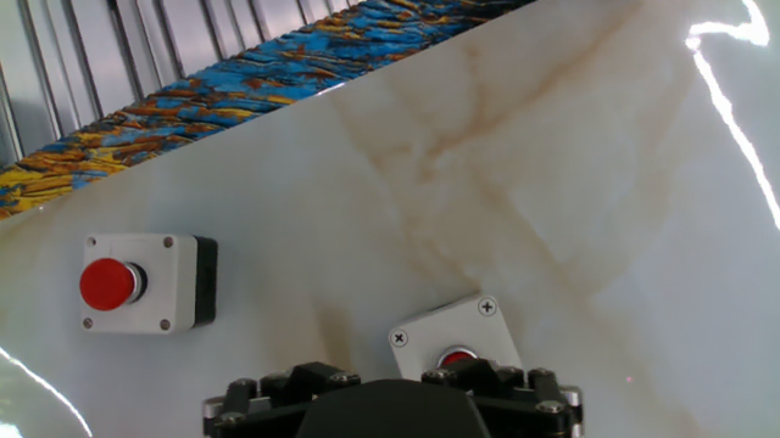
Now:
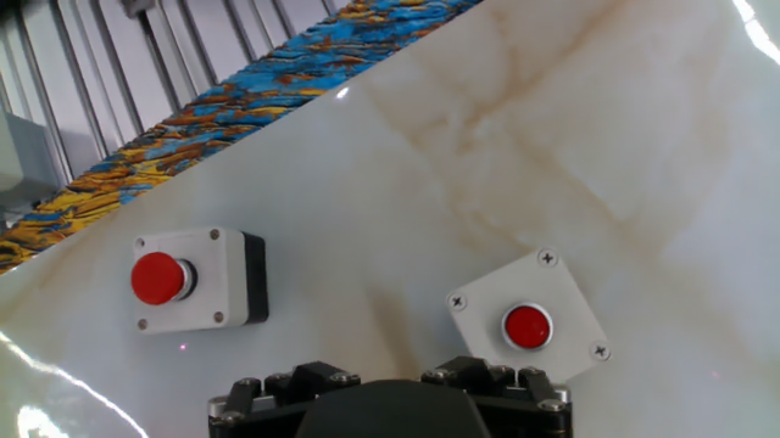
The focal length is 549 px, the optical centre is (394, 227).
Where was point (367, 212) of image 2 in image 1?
[323, 228]
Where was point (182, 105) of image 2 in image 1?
[144, 93]
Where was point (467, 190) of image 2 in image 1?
[422, 219]
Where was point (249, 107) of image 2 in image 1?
[214, 106]
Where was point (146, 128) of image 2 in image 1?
[106, 113]
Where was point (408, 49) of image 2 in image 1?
[381, 71]
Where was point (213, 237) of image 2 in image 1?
[167, 245]
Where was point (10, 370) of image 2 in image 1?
out of view
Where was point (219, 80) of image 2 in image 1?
[186, 74]
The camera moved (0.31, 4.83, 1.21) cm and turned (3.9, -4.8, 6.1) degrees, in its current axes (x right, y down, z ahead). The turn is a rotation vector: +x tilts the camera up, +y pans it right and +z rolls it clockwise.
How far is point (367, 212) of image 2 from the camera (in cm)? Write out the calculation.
Match in image 1: (323, 228)
Lens distortion: small
With the camera's turn undone = (323, 228) rotated by (-3.9, 4.8, -6.1) degrees = (372, 270)
Disparity in y = 270 - 212 = 58 px
Pixels from centre = 270 - 227 = 43 px
Depth = (focal length × move down - pixels from centre × move ahead) / disparity = (549 × 4.83 - 43 × 1.21) / 58 = (2651.67 - 52.03) / 58 = 2599.64 / 58 = 44.8 cm
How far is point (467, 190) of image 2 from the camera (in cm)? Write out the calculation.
Match in image 1: (422, 219)
Lens distortion: small
With the camera's turn undone = (422, 219) rotated by (-3.9, 4.8, -6.1) degrees = (469, 251)
Disparity in y = 251 - 190 = 61 px
Pixels from centre = 251 - 227 = 24 px
Depth = (focal length × move down - pixels from centre × move ahead) / disparity = (549 × 4.83 - 24 × 1.21) / 61 = (2651.67 - 29.04) / 61 = 2622.63 / 61 = 43.0 cm
